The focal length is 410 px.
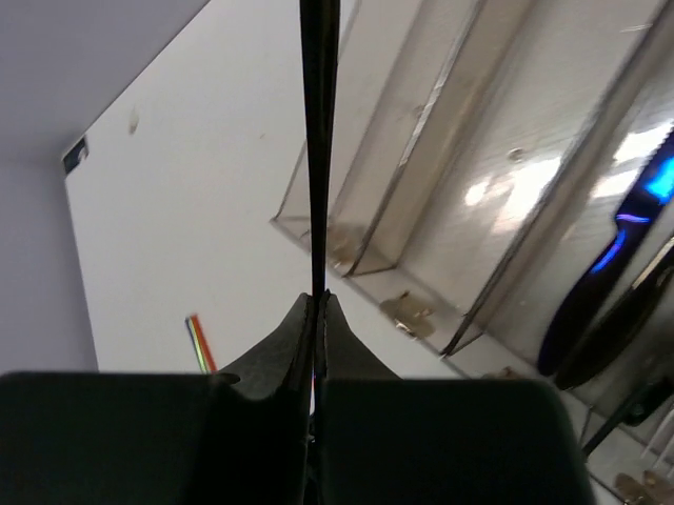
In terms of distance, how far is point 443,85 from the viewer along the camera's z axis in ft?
0.736

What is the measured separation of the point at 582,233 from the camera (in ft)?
0.788

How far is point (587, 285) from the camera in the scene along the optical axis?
0.781ft

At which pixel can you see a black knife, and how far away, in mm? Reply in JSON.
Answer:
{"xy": [620, 325], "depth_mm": 227}

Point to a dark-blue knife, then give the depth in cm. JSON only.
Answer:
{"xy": [632, 210], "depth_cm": 22.3}

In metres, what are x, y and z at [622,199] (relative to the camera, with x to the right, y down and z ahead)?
(0.158, -0.033, 0.225)

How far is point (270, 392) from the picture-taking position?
6.5cm

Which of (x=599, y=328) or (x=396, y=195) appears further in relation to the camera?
(x=396, y=195)

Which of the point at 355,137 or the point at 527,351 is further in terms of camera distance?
the point at 355,137

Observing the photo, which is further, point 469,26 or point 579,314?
point 579,314

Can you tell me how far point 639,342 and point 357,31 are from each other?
29.0cm

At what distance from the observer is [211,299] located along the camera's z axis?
47.5cm

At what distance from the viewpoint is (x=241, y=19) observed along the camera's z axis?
16.04 inches

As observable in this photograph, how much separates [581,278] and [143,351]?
56.0 cm

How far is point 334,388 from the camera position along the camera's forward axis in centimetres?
3.3

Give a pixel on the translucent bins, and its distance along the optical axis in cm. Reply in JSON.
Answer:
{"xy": [442, 158], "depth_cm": 28.7}

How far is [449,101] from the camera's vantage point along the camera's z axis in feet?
0.787

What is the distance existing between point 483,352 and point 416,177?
0.428 ft

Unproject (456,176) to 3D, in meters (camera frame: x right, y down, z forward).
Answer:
(0.082, -0.057, 0.283)

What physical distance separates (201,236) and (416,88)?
29.7 centimetres
